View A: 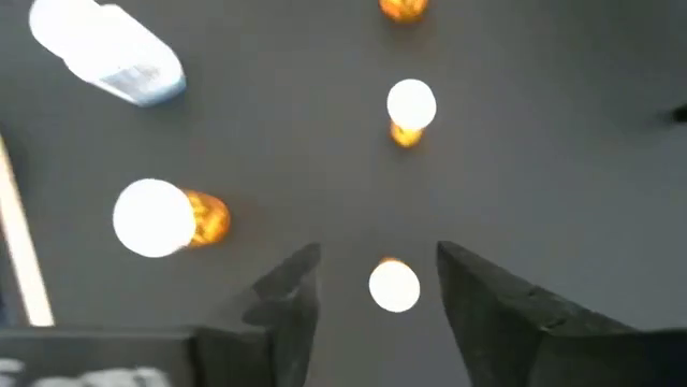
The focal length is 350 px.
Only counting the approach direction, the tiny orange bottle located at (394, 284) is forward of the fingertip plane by 72 millimeters.
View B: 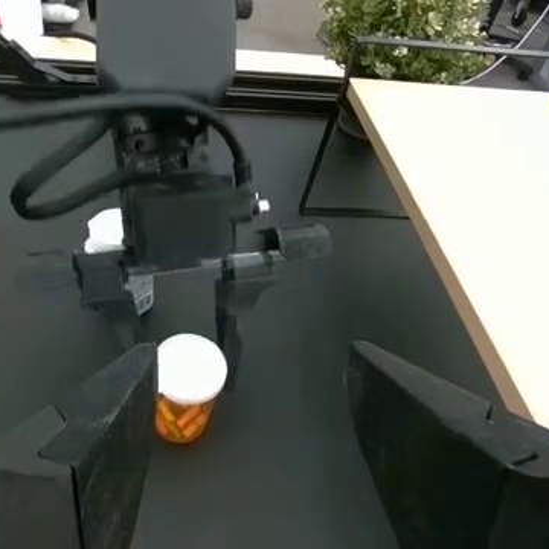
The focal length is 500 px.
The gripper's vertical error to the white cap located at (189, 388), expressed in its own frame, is 107 millimeters down.
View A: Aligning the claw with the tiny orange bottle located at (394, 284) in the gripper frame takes 17 millimeters to the right and 62 millimeters down.
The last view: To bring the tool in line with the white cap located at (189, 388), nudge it left.
